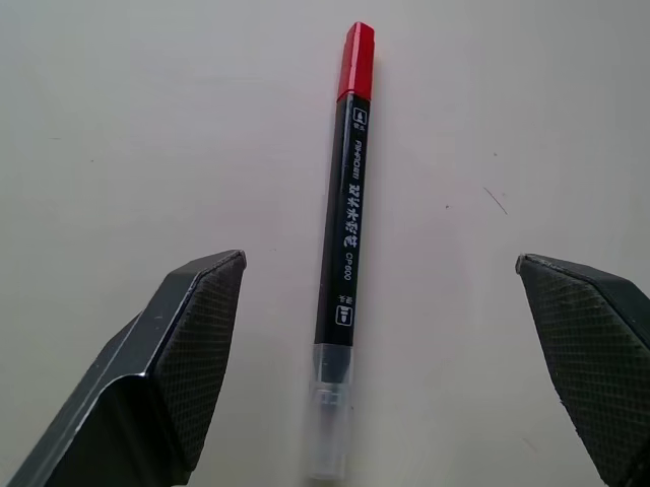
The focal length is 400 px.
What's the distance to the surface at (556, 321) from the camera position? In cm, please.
8.6 centimeters
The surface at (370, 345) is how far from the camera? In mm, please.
133 millimeters
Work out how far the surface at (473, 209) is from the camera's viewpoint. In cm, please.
15.5 centimeters
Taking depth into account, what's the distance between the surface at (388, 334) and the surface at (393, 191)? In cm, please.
5.3 centimeters
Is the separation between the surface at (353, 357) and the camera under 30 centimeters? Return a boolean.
true
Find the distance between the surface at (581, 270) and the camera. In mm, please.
78 millimeters
